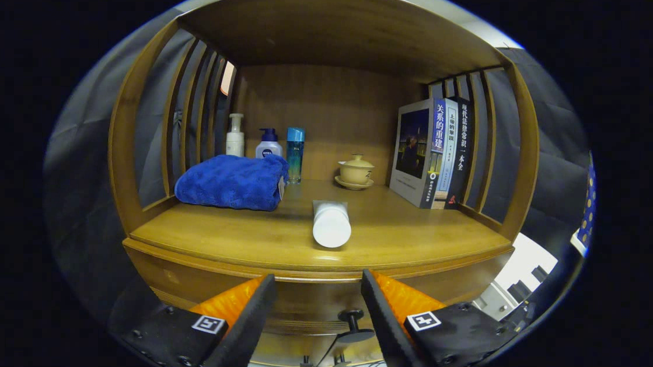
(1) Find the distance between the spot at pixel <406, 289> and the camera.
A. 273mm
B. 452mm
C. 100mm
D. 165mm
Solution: C
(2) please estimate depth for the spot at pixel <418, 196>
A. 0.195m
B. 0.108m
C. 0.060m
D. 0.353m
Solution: D
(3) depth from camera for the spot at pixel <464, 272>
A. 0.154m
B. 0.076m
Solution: A
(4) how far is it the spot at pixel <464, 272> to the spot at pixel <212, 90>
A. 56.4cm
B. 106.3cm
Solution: A
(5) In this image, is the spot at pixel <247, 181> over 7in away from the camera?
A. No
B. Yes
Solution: B
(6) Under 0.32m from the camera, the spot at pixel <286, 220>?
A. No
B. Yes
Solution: B
